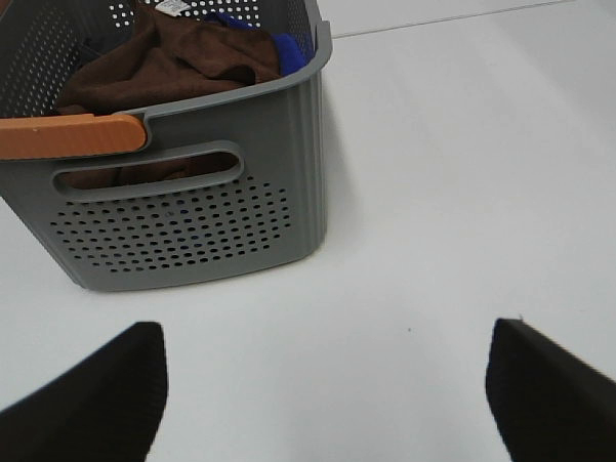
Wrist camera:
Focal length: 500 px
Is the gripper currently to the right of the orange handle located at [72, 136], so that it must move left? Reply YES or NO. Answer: YES
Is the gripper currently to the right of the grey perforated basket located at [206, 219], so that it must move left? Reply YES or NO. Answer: YES
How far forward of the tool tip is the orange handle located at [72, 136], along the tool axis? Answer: About 19.0 centimeters along the axis.
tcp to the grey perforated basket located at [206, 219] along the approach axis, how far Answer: Something like 25.3 centimeters.
